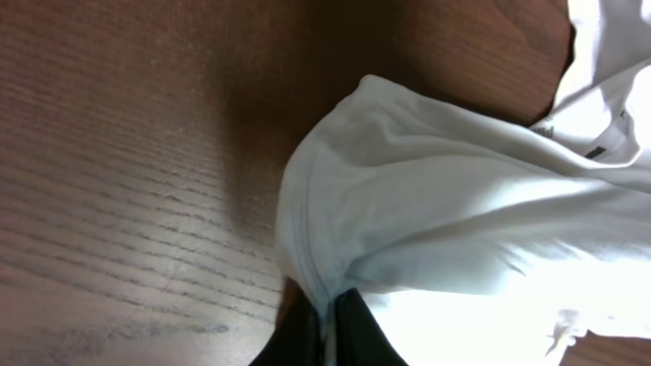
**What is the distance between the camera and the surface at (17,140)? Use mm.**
130 millimeters.

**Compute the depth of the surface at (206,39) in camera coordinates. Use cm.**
13.8 centimeters.

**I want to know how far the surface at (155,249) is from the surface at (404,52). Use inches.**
5.8 inches.

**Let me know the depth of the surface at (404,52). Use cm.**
15.7 centimeters.

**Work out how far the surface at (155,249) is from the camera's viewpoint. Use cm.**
14.8 centimeters.

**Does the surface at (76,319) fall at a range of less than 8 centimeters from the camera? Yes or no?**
No.

